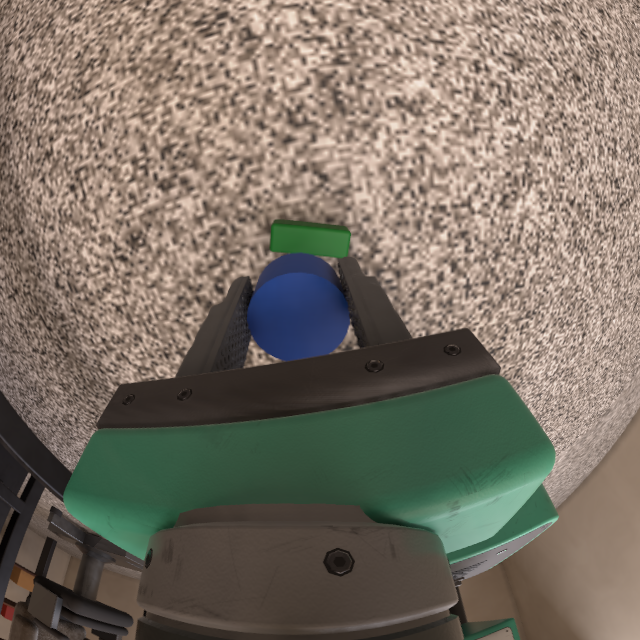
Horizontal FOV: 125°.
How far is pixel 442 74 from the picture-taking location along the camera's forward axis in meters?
0.22

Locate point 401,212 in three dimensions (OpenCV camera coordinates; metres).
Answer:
(0.090, -0.118, 0.298)

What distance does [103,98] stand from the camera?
0.647ft

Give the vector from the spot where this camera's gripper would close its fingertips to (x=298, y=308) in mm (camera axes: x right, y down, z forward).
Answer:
(4, 17, -30)

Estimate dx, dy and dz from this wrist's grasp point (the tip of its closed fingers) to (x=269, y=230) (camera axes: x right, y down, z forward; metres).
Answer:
(-0.039, -0.073, 0.117)

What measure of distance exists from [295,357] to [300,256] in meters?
0.06

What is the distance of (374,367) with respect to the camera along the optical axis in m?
0.07

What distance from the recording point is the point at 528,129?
0.24 metres

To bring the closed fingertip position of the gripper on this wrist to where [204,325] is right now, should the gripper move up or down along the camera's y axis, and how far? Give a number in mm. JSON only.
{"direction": "down", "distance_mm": 25}

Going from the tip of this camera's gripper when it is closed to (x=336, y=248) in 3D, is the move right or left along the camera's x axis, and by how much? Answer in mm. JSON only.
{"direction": "right", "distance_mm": 31}

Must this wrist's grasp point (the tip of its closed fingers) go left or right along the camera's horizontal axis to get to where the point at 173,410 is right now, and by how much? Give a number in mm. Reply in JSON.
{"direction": "left", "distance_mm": 23}

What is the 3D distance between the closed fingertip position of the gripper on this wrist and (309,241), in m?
0.11

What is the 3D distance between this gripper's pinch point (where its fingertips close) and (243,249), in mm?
154

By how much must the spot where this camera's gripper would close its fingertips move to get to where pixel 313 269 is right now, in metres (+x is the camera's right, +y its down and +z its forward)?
(0.011, -0.003, -0.033)

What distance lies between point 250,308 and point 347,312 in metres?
0.05

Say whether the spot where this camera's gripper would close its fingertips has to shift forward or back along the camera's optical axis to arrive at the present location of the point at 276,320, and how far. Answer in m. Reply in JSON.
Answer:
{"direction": "back", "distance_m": 0.028}

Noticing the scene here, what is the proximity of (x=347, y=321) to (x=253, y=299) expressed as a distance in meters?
0.05

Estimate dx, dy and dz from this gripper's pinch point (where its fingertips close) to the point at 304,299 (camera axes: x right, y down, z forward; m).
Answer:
(0.007, 0.012, -0.033)

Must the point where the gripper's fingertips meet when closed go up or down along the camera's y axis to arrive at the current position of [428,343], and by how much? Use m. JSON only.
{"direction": "down", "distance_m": 0.029}

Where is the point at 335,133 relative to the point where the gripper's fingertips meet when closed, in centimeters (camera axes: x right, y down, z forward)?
(3.0, -16.5, 6.9)
